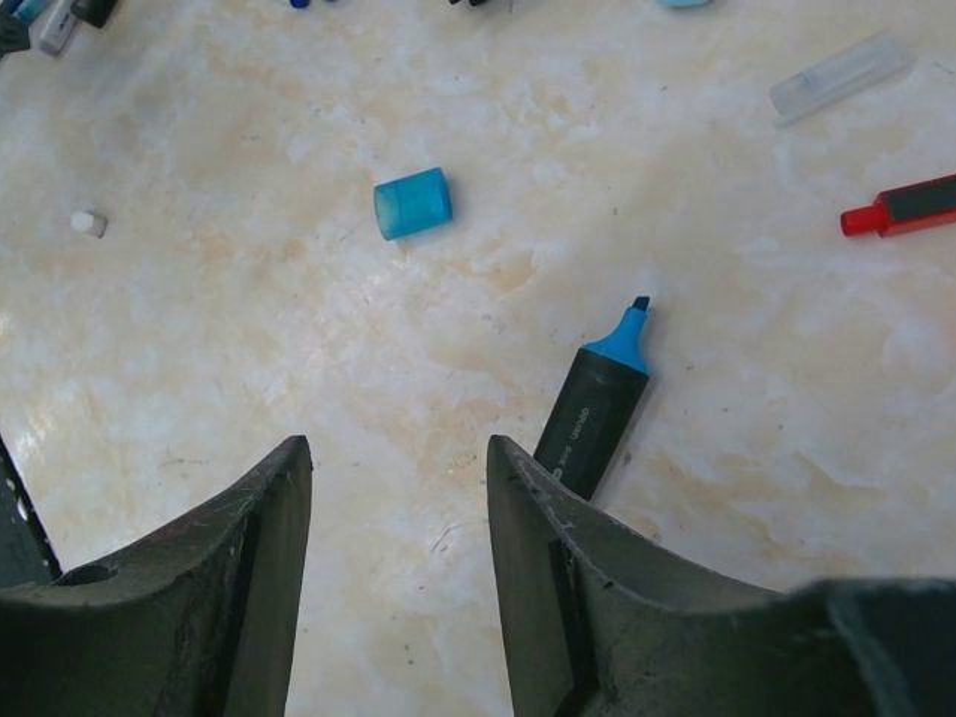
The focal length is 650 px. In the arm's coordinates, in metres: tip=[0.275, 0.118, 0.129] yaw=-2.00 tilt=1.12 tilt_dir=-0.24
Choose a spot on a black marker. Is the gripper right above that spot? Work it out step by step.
Black marker: at (608, 377)
Where the gripper would land: (515, 475)
Offset right in the picture ≈ 0.040 m
Offset up in the picture ≈ 0.034 m
Picture right, in the arm's axes = (cos(yaw), sin(yaw)) = (cos(-2.00), sin(-2.00)) = (-0.416, -0.909)
Picture up, in the arm's axes = (-sin(yaw), cos(yaw)) = (0.909, -0.416)
Move = offset right * picture right + offset up * picture up = 0.040 * (-0.416, -0.909) + 0.034 * (0.909, -0.416) = (0.014, -0.051) m
Target = tip + move = (0.275, 0.118) + (0.014, -0.051) = (0.289, 0.067) m
Distance to move = sqrt(0.014^2 + (-0.051)^2) = 0.053 m
Lined up (within 0.02 m)? 0.053 >= 0.02, so no
